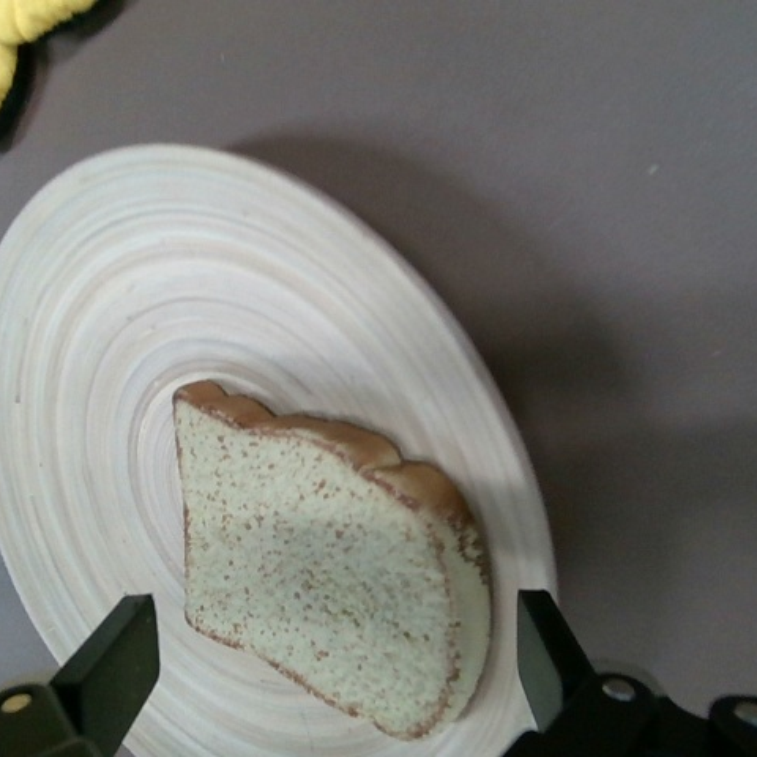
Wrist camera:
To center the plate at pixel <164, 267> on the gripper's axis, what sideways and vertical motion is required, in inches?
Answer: 2.9 inches left / 3.8 inches up
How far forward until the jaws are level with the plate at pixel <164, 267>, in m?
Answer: 0.094 metres
